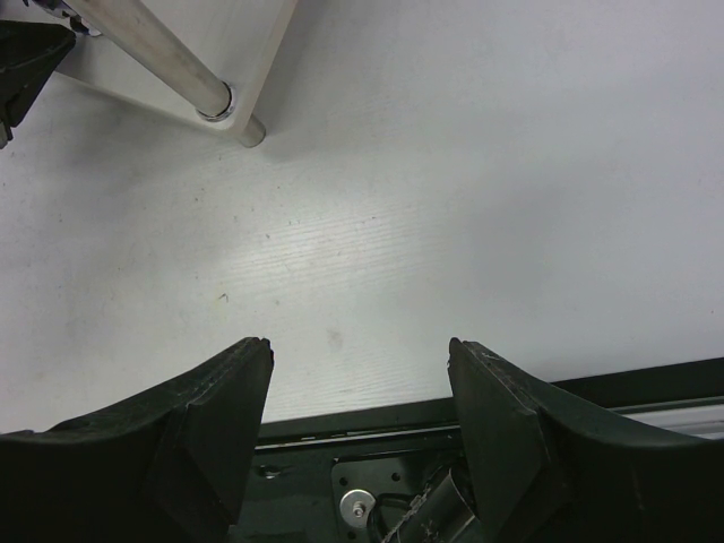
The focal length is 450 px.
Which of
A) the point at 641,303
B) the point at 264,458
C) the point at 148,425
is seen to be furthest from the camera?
the point at 264,458

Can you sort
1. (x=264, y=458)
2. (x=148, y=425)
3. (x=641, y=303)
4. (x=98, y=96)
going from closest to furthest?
(x=148, y=425) → (x=641, y=303) → (x=264, y=458) → (x=98, y=96)

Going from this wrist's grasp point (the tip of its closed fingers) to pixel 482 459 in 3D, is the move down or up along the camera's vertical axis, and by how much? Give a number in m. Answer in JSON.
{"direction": "down", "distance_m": 0.029}

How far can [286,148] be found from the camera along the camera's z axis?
1.189 ft

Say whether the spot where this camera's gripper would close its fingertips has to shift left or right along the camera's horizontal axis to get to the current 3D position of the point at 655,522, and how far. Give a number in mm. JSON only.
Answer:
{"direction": "right", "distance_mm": 38}

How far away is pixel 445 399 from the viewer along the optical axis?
332mm

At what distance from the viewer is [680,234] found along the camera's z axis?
312 mm

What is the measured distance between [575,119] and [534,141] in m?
0.03

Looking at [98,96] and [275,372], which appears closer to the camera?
[275,372]

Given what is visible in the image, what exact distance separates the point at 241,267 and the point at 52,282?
17.9cm

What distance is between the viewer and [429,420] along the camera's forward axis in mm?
333

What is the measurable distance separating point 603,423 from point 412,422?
274mm

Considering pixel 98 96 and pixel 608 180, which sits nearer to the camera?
pixel 608 180

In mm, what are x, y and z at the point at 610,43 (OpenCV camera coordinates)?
(186, -168, 326)

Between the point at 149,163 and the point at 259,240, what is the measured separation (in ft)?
0.40

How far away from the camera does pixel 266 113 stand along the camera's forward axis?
367 millimetres

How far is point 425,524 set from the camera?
203 mm

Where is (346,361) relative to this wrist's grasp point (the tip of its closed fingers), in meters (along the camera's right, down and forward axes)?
(-0.007, 0.052, 0.196)

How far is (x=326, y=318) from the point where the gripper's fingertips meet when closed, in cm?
20.2

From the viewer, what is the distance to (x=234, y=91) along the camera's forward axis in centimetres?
30.2

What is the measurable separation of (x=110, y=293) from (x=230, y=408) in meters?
0.33

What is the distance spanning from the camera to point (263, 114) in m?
0.37

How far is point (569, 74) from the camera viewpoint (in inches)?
12.98

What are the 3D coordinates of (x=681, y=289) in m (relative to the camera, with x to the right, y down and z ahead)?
(0.227, 0.013, 0.311)

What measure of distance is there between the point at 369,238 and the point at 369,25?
0.567 ft

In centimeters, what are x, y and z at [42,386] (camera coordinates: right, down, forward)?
(-27.9, 10.2, 38.6)
